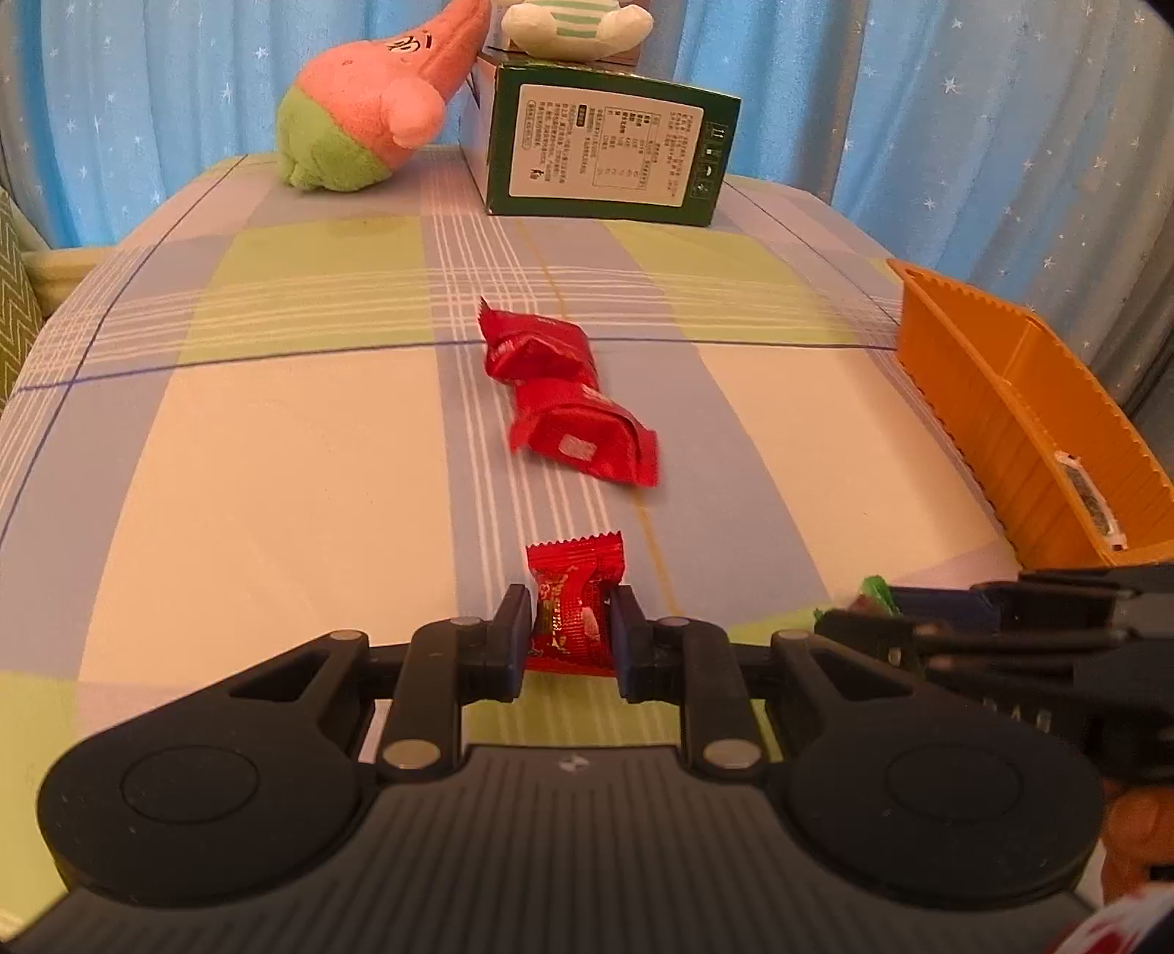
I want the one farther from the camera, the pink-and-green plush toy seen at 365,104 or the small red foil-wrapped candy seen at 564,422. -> The pink-and-green plush toy.
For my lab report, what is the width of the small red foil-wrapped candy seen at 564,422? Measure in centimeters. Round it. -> Around 3cm.
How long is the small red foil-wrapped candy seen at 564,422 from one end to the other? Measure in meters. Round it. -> Around 0.06m.
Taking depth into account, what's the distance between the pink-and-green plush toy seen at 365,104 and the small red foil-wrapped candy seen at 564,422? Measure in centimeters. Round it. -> Around 34cm.
